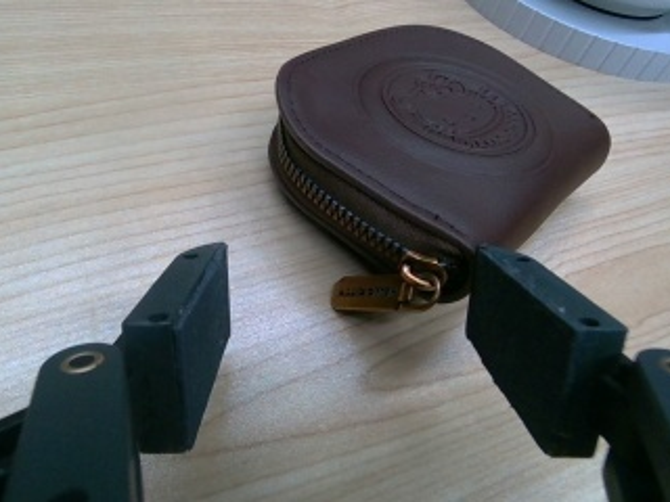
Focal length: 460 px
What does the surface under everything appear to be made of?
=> Light wood or wood-look laminate
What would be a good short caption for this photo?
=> Brown zip pouch between gripper jaws
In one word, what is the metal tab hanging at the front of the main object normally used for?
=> Unzipping
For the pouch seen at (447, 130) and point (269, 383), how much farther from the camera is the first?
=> 0.024 m
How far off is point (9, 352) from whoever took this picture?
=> 0.105 m
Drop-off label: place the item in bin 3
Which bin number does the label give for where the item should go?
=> The item should go in bin 3.
